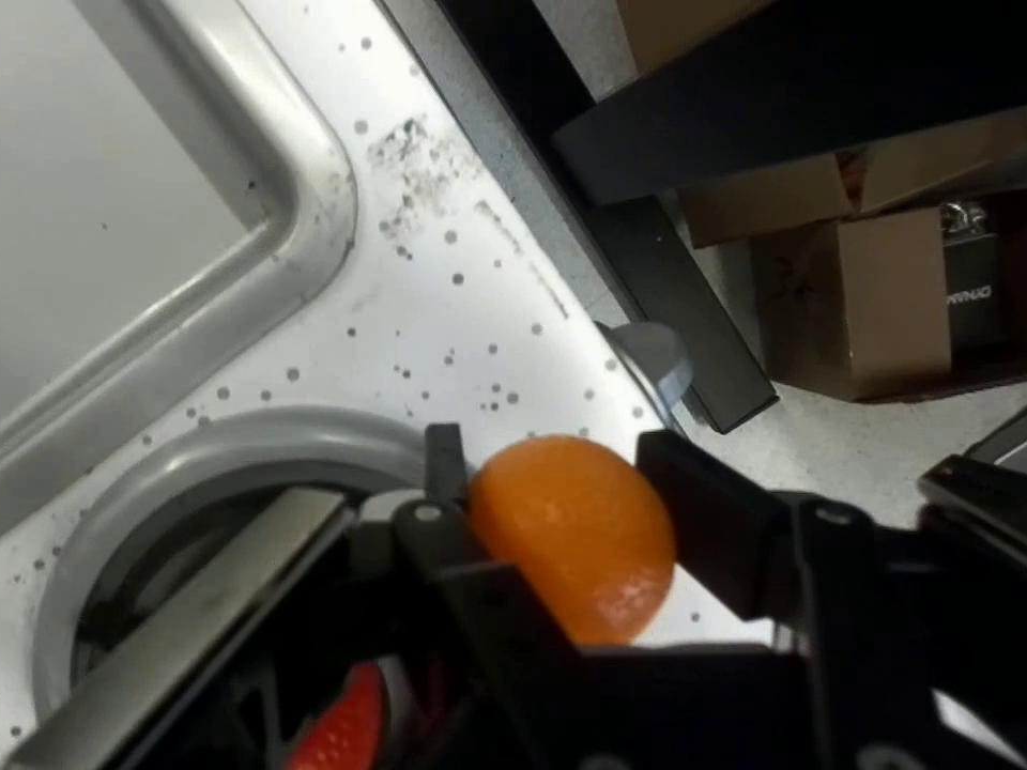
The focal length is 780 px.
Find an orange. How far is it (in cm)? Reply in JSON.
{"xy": [569, 517], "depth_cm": 13.3}
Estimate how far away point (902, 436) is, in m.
0.87
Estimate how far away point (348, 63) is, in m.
0.19
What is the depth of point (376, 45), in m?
0.19
